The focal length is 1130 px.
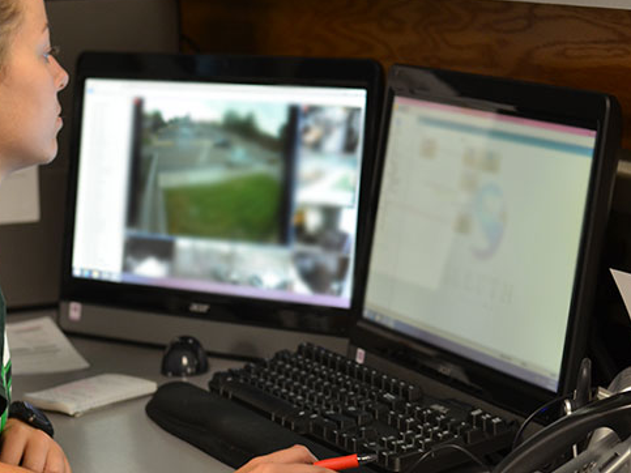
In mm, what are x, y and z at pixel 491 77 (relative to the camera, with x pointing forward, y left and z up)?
(1334, -204, 184)

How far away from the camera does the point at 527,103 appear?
1290 millimetres

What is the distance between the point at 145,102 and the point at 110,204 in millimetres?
164

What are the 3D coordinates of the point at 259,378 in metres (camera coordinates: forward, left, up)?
(1.40, 0.07, -0.18)

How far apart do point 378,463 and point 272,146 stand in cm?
61

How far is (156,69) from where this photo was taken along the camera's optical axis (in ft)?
5.60

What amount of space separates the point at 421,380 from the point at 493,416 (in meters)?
0.16

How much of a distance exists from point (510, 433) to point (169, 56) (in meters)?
0.81

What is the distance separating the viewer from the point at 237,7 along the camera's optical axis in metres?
2.05

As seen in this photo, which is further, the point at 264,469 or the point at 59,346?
the point at 59,346

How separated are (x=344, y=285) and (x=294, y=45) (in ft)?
1.79

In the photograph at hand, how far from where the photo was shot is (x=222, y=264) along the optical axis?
1.67 metres

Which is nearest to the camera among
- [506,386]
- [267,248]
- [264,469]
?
[264,469]

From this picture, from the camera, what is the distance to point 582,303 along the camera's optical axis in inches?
47.2

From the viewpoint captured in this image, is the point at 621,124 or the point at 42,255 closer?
the point at 621,124

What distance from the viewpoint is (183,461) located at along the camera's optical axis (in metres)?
1.24

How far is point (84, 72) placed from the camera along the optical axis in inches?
68.6

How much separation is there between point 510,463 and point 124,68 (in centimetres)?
102

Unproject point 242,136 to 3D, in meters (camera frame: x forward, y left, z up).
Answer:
(1.66, 0.11, 0.15)

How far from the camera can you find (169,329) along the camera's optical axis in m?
1.67

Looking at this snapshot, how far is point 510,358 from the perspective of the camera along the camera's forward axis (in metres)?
1.28

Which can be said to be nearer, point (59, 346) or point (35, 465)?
point (35, 465)

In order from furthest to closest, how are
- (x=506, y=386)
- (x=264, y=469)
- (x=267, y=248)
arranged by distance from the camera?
(x=267, y=248)
(x=506, y=386)
(x=264, y=469)
